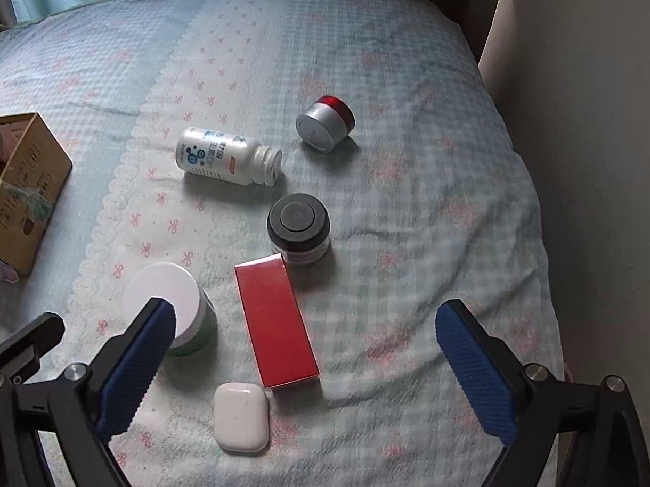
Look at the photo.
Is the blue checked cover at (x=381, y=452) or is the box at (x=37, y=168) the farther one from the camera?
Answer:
the box
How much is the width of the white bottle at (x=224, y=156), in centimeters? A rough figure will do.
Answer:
about 5cm
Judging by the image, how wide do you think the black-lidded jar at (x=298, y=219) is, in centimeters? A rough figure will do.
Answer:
about 5cm
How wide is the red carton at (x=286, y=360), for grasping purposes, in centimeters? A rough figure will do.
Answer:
about 4cm
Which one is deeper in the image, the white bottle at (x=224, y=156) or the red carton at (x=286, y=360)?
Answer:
the white bottle
